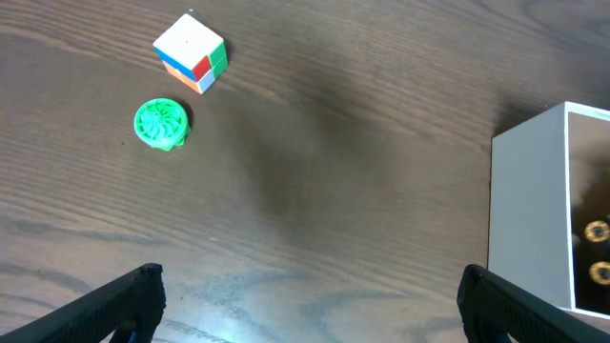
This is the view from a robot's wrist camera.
### If the gripper moved sideways into the colourful cube at 189,46, which side of the gripper, left or right, would trail behind the contact, as the camera sees it?
Right

### If this picture were rotated 90 degrees clockwise, which of the colourful cube at 189,46 or the green round toy at 162,128 would be further left?
The green round toy

### Turn the image a quarter turn anticlockwise: which of the colourful cube at 189,46 or the green round toy at 162,128 is then nearer the right-hand edge?
The green round toy

